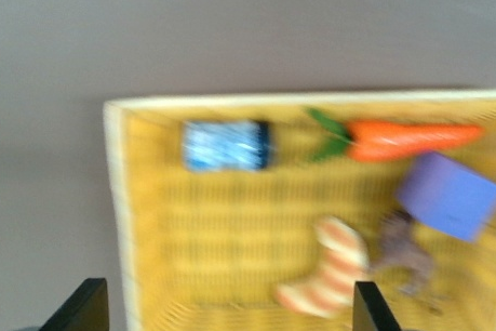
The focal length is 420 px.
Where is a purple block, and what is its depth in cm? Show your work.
Position in the image: (449, 193)
Opposite edges: (432, 227), (466, 167)
Apparent span = sqrt((466 - 432)^2 + (227 - 167)^2) = 69 px
Physical span ≈ 6.4 cm
Depth = focal length * physical span / apparent span = 420 * 6.4 / 69 = 39.0 cm
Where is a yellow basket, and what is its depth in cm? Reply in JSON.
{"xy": [216, 234], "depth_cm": 44.4}
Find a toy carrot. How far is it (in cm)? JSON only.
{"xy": [413, 138], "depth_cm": 39.9}
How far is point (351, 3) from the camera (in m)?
0.39
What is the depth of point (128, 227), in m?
0.37
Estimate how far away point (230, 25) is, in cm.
39.0
